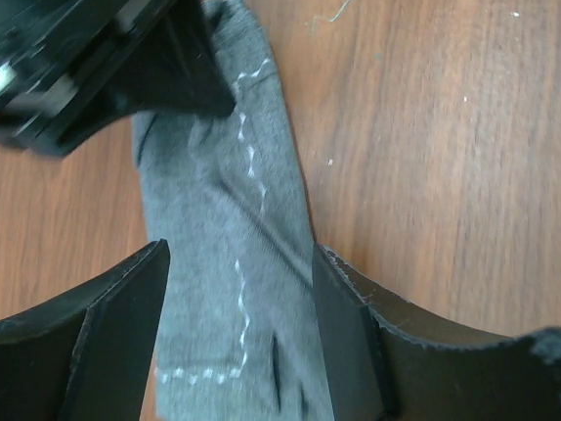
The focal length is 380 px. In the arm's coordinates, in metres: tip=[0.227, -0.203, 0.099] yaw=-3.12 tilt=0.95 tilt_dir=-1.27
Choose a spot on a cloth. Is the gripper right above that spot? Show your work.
Cloth: pixel (239, 356)
Spot straight below the gripper: (287, 240)
Offset right in the image ~ -0.035 m
Offset up in the image ~ -0.071 m
Image right, in the arm's axes = (cos(yaw), sin(yaw)) = (cos(-3.12), sin(-3.12)) = (-1.000, -0.022)
Image up, in the arm's axes = (-sin(yaw), cos(yaw)) = (0.022, -1.000)
Move = offset right * image right + offset up * image up = -0.035 * (-1.000, -0.022) + (-0.071) * (0.022, -1.000) = (0.033, 0.072) m
Target = tip + move = (0.227, -0.203) + (0.033, 0.072) = (0.260, -0.131) m
Distance to move = sqrt(0.033**2 + 0.072**2) = 0.079 m
Lined up (within 0.02 m)? 0.079 >= 0.02, so no
